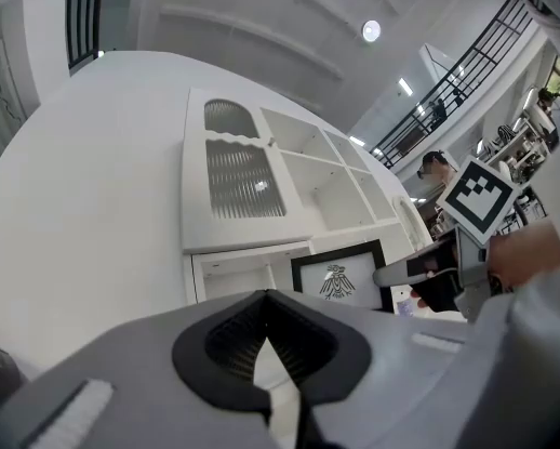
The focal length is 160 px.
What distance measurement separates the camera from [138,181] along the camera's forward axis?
481 millimetres

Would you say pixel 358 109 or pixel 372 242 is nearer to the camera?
pixel 372 242

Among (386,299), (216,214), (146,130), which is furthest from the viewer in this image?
(146,130)

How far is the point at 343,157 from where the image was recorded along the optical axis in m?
1.042

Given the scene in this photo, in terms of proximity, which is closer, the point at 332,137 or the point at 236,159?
the point at 236,159

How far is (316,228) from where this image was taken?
2.672ft

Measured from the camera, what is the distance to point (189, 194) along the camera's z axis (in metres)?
0.295

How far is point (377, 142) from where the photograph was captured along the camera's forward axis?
17.537 ft

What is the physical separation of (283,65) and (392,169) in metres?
4.373

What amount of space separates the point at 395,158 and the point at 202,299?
605.3cm

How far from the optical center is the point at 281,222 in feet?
1.235

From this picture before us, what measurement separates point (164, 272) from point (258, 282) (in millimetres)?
307

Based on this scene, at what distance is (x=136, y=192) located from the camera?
0.464 meters

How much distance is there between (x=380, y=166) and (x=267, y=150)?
7.391 ft

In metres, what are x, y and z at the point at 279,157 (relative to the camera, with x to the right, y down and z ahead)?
(0.000, -0.212, 0.488)

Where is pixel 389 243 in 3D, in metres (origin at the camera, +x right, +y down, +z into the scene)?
(0.645, 0.122, 0.869)

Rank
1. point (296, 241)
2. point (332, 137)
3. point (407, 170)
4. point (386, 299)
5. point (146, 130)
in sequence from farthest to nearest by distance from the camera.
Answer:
1. point (407, 170)
2. point (332, 137)
3. point (146, 130)
4. point (296, 241)
5. point (386, 299)

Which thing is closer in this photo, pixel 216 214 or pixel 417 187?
pixel 216 214

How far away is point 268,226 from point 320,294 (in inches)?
6.83

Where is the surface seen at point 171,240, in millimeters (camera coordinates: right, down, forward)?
(-353, 58, 469)

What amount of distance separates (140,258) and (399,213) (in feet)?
6.311

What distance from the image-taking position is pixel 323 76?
3850 millimetres

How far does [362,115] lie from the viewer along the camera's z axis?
15.779 ft
